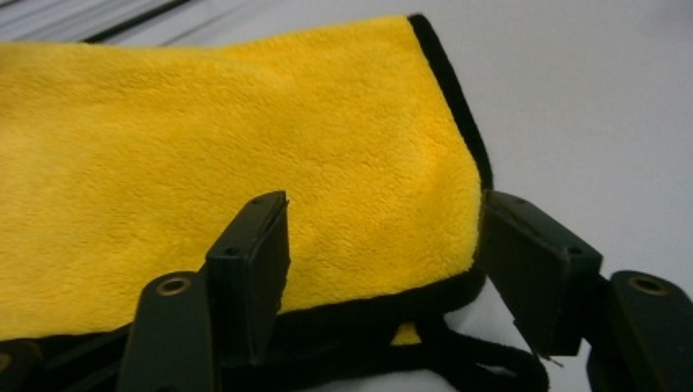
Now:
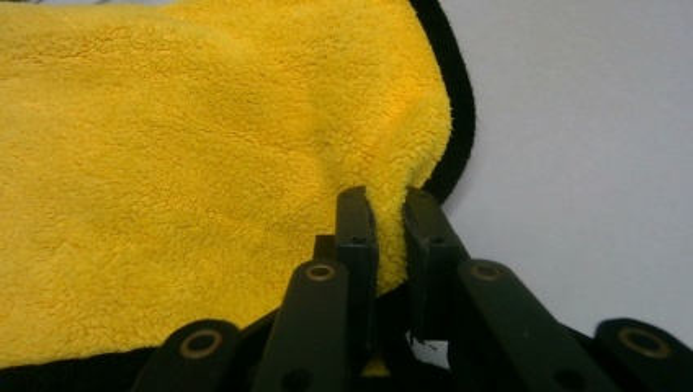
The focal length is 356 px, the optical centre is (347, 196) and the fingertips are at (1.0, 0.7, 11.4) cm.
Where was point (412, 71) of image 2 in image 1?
[429, 110]
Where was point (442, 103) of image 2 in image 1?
[458, 139]
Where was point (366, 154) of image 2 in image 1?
[398, 175]
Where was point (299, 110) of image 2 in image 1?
[334, 132]
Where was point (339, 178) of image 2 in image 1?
[370, 188]
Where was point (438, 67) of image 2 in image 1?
[449, 109]
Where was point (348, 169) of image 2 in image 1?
[384, 184]
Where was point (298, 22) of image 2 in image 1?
[331, 63]
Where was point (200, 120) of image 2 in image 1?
[250, 139]
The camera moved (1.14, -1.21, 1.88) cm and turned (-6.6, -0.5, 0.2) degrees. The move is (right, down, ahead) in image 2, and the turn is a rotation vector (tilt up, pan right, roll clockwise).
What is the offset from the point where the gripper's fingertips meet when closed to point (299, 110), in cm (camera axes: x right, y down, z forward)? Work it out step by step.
Same point in image 1: (334, 132)
Lens distortion: small
Corrected for the turn = (334, 132) rotated by (6.6, 0.5, -0.2) degrees = (336, 89)
Parallax in x = 336 - 299 = 37 px
Pixels from centre = 336 - 347 = -11 px
Depth = (focal length * move right - pixels from centre * move ahead) / parallax = (356 * 1.14 - (-11) * 1.88) / 37 = (405.84 - (-20.68)) / 37 = 426.52 / 37 = 11.5 cm
Right of the camera = (x - centre x) * depth / focal length = (299 - 347) * 11.5 / 356 = -1.6 cm
Down from the camera = (y - centre y) * depth / focal length = (110 - 196) * 11.5 / 356 = -2.8 cm
From the fingertips = (right, down, depth) - fingertips = (-1.6, -2.8, 11.5) - (1.0, 0.7, 11.4) = (-2.6, -3.5, 0.1) cm
Between the fingers? no
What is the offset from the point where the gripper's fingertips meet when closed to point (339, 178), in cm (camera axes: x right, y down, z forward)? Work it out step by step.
Same point in image 1: (370, 188)
Lens distortion: small
Corrected for the turn = (370, 188) rotated by (6.6, 0.5, -0.2) degrees = (373, 147)
Parallax in x = 373 - 339 = 34 px
Pixels from centre = 373 - 347 = 26 px
Depth = (focal length * move right - pixels from centre * move ahead) / parallax = (356 * 1.14 - 26 * 1.88) / 34 = (405.84 - 48.88) / 34 = 356.96 / 34 = 10.5 cm
Right of the camera = (x - centre x) * depth / focal length = (339 - 347) * 10.5 / 356 = -0.2 cm
Down from the camera = (y - centre y) * depth / focal length = (178 - 196) * 10.5 / 356 = -0.5 cm
From the fingertips = (right, down, depth) - fingertips = (-0.2, -0.5, 10.5) - (1.0, 0.7, 11.4) = (-1.2, -1.2, -0.9) cm
Between the fingers? maybe
